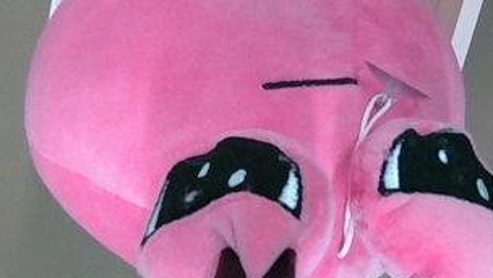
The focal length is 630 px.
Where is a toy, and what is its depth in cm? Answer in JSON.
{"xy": [250, 93], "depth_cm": 20.2}
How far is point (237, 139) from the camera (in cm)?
17.2
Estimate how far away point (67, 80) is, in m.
0.229
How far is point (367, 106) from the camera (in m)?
0.198
